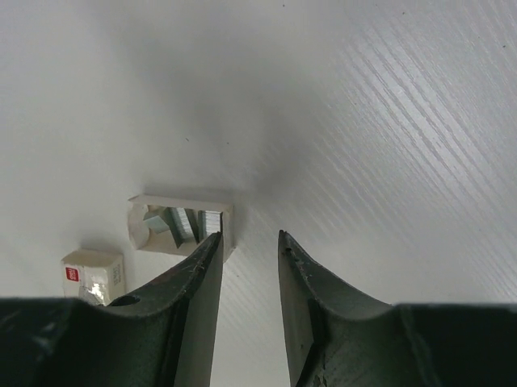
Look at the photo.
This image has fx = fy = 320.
How far left or right of the fingertips is the red label (metres)? Leave out the unit. Positive means left.
=> 0.104
How far into the scene is the small white staple box at (92, 273), counting from the camera (metres)? Leave out the unit.
=> 0.181
To get my fingers lined up with the small white staple box at (92, 273), which way and how far do I move sideways (metres)? Leave out the unit. Positive means left.
=> 0.092
